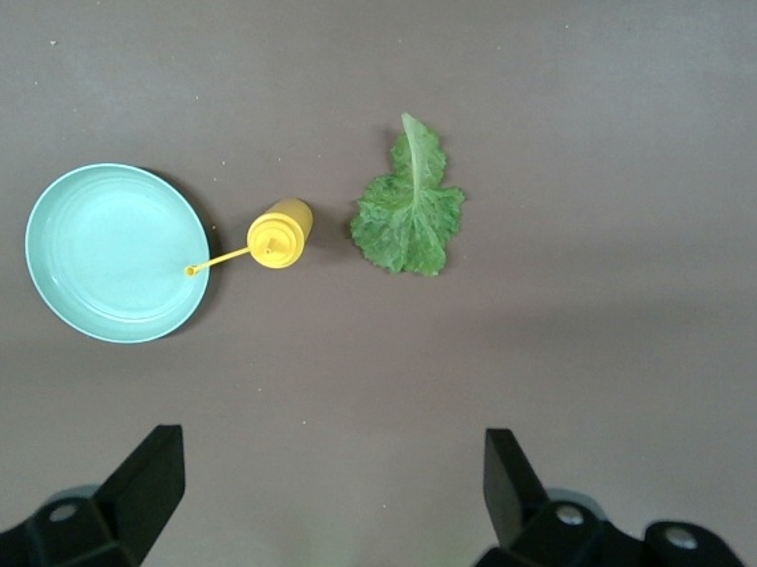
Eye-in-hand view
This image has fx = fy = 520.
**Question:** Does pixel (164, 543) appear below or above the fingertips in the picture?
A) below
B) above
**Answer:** A) below

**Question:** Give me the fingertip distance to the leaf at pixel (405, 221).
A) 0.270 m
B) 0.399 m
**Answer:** B) 0.399 m

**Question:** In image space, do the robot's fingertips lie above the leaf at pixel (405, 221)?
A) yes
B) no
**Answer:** B) no

